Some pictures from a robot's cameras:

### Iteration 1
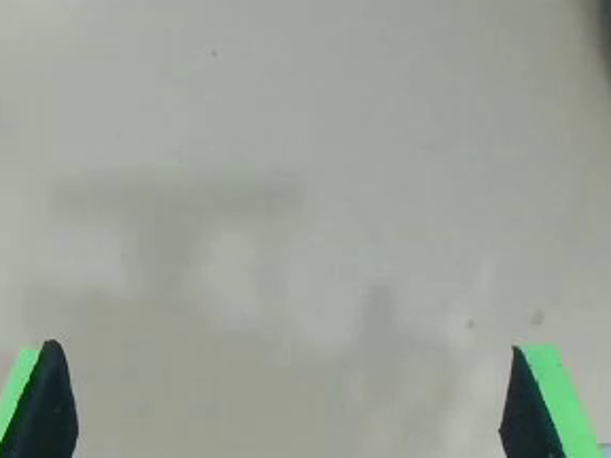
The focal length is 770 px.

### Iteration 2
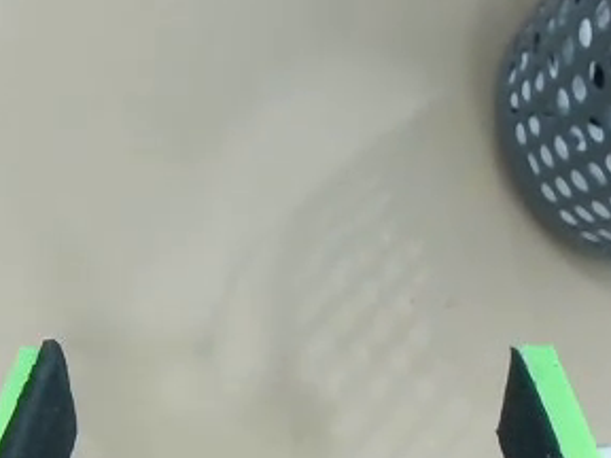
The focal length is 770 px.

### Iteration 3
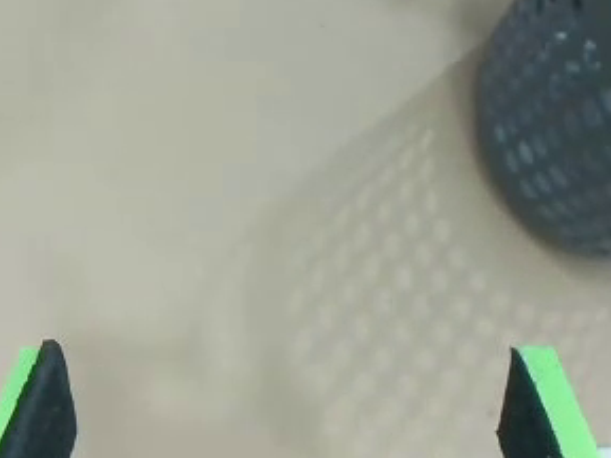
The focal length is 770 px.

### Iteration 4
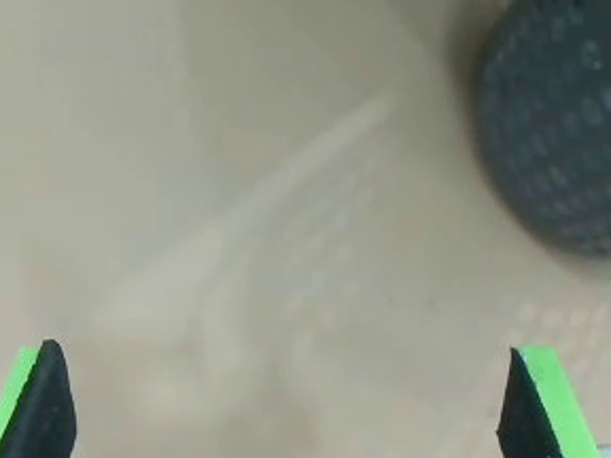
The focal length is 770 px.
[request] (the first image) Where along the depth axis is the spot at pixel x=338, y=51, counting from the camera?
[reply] 25.4cm
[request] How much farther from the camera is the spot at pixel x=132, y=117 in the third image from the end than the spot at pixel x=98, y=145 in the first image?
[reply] 21.0cm
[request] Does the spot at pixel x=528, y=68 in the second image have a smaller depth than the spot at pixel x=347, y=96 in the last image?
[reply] Yes
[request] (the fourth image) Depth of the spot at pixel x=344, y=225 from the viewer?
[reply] 47.2cm
